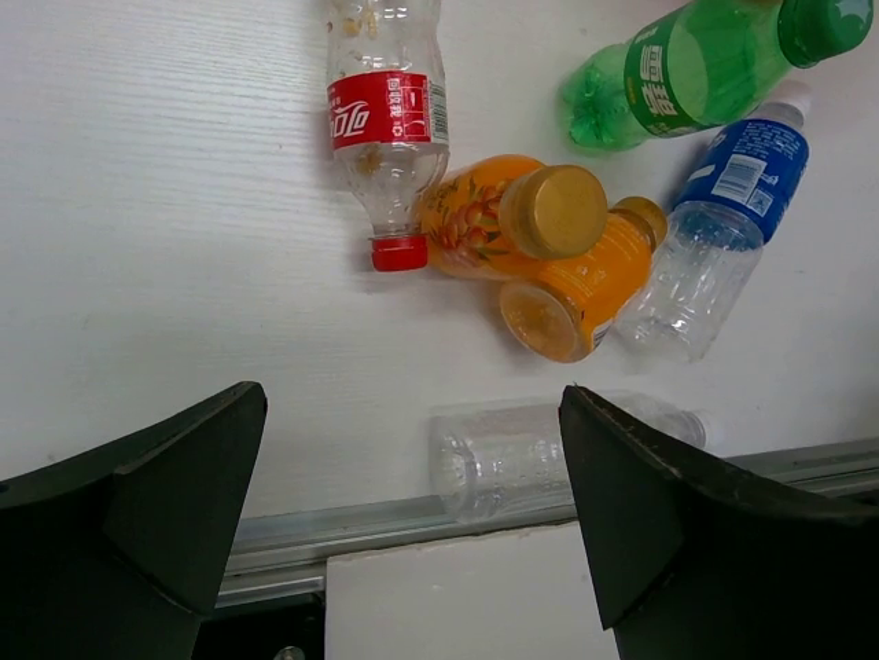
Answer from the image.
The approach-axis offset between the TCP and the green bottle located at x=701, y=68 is 174 mm.
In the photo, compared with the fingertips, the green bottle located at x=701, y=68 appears higher.
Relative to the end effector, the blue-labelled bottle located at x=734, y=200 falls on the right.
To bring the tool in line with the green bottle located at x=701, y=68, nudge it right.
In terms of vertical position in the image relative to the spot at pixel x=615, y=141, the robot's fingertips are further down.
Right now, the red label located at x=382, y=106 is 157 mm from the gripper tips.
